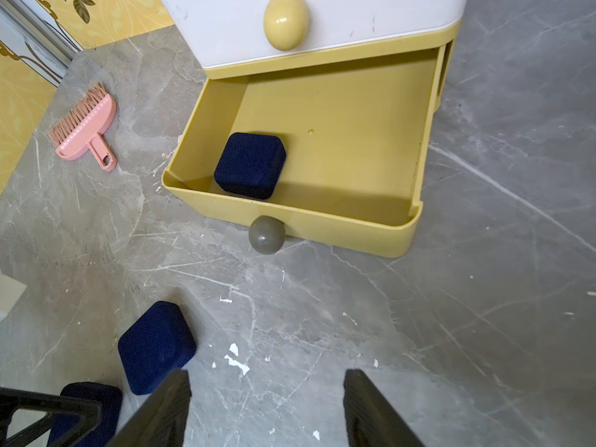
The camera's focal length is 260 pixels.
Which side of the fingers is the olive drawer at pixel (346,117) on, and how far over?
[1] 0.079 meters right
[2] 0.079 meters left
1
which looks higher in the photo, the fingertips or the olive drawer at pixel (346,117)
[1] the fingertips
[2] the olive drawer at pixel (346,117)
2
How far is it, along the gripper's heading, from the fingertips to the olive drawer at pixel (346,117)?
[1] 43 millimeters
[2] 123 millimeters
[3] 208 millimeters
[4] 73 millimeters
3
